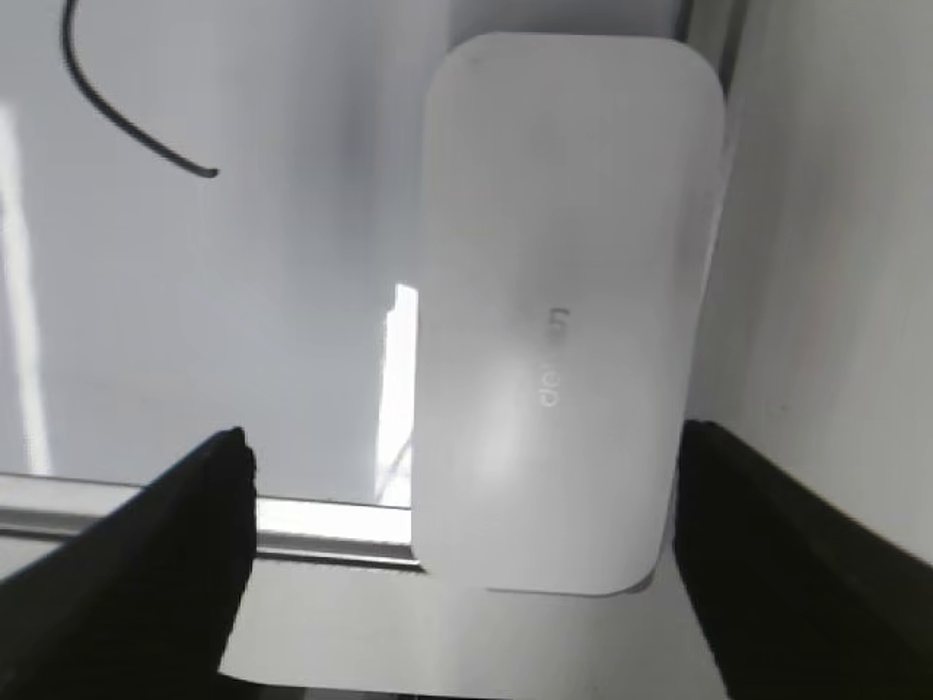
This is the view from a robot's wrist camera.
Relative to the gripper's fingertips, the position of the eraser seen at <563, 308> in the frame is higher.
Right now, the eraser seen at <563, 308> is 58 mm from the gripper tips.
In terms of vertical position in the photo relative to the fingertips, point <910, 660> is further down.
